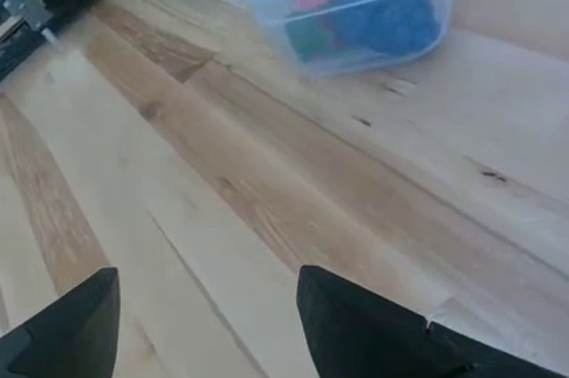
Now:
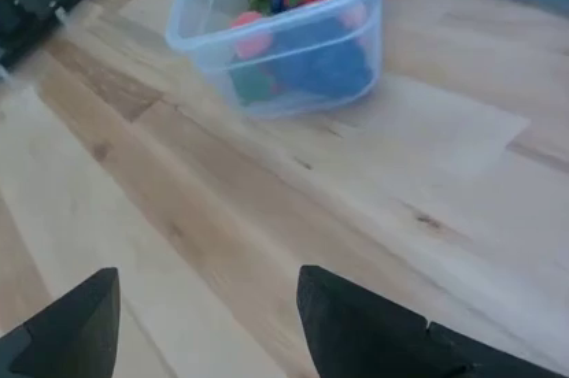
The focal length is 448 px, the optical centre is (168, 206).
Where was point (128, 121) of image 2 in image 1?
[178, 81]
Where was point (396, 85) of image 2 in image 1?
[465, 41]
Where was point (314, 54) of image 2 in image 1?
[383, 4]
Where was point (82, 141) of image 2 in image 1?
[131, 101]
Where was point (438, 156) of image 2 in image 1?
[508, 113]
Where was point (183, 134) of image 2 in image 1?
[235, 93]
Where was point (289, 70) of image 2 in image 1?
[354, 23]
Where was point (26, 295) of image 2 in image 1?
[76, 245]
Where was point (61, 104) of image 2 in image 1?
[109, 66]
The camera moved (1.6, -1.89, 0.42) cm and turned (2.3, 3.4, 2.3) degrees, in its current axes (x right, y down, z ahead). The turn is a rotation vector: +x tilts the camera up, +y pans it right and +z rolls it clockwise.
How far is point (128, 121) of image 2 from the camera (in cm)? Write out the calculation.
In image 1: (178, 81)
Lens distortion: small
Without the rotation = (178, 81) rotated by (-2.3, -3.4, -2.3) degrees = (147, 100)
Disparity in y = 100 − 121 = -21 px
Pixels from centre = 100 − 206 = -106 px
Depth = (focal length × move down − pixels from centre × move ahead) ÷ disparity = (448 × (-1.89) − (-106) × 0.42) ÷ (-21) = (-846.72 − (-44.52)) ÷ (-21) = -802.2 ÷ (-21) = 38.2 cm
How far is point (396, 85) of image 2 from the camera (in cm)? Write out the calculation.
In image 1: (465, 41)
Lens distortion: small
Without the rotation = (465, 41) rotated by (-2.3, -3.4, -2.3) degrees = (418, 56)
Disparity in y = 56 − 85 = -29 px
Pixels from centre = 56 − 206 = -150 px
Depth = (focal length × move down − pixels from centre × move ahead) ÷ disparity = (448 × (-1.89) − (-150) × 0.42) ÷ (-29) = (-846.72 − (-63)) ÷ (-29) = -783.72 ÷ (-29) = 27.0 cm
